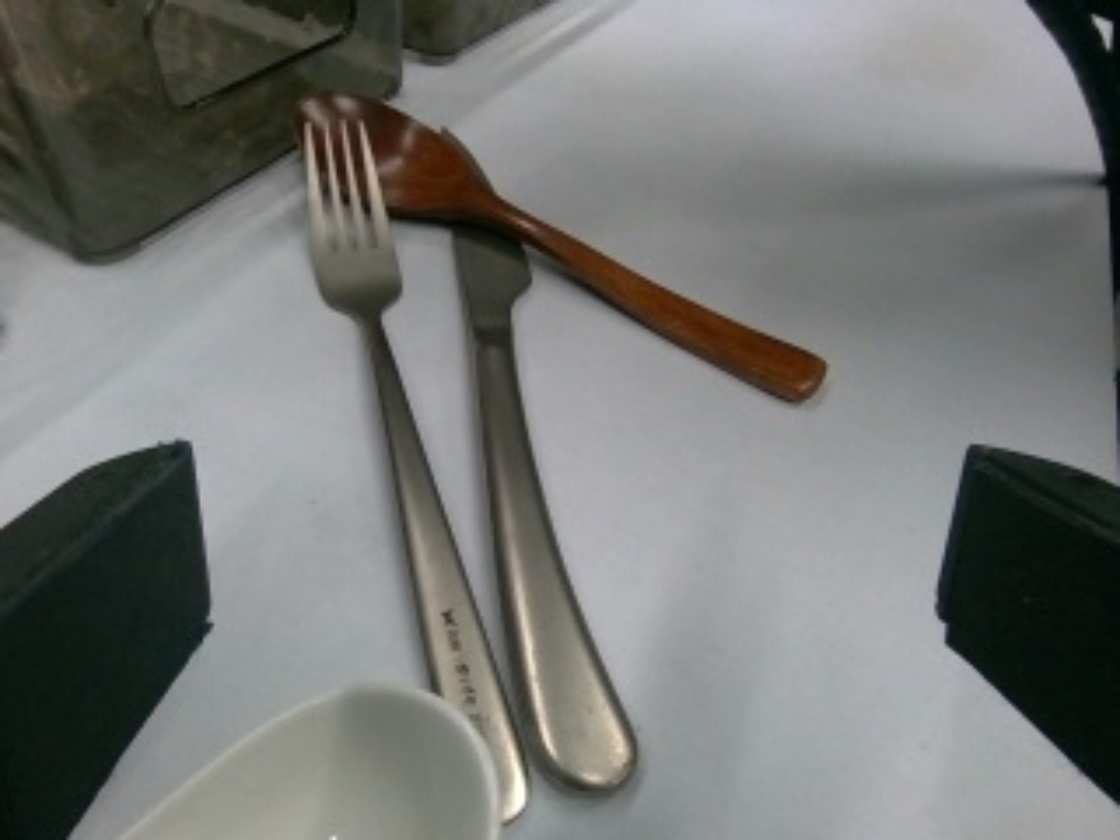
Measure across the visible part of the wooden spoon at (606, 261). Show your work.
Physical size ≈ 14.8 cm
Edges: (376, 152), (825, 366)
Size in pixels = sqrt((825 - 376)^2 + (366 - 152)^2) = 497 px
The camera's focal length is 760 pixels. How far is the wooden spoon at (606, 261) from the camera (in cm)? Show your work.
Distance = focal length * physical size / size in pixels = 760 * 14.8 / 497 = 22.6 cm
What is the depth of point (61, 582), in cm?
6.4
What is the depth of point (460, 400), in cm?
19.1
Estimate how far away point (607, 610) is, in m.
0.16
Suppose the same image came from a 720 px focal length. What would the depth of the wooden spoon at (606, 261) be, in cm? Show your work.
Distance = focal length * physical size / size in pixels = 720 * 14.8 / 497 = 21.4 cm
